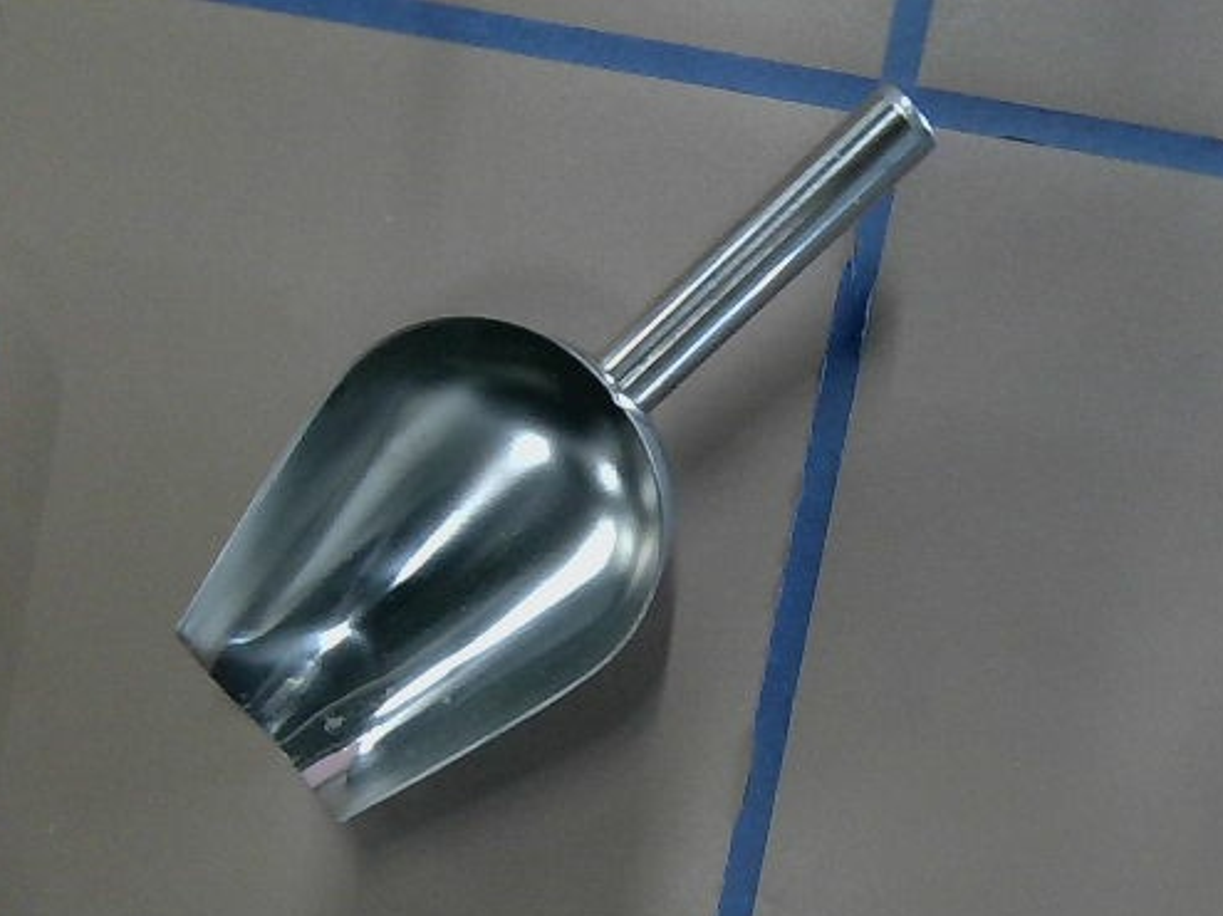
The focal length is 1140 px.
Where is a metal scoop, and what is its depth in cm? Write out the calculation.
Location: (444, 568)
Opposite edges: (255, 722), (919, 110)
Apparent size = √((919 - 255)² + (722 - 110)²) = 903 px
Physical size ≈ 23.3 cm
Distance from the camera = focal length · physical size / apparent size = 1140 · 23.3 / 903 = 29.4 cm
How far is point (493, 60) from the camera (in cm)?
31.9
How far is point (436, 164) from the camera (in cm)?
32.0
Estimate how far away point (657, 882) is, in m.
0.33
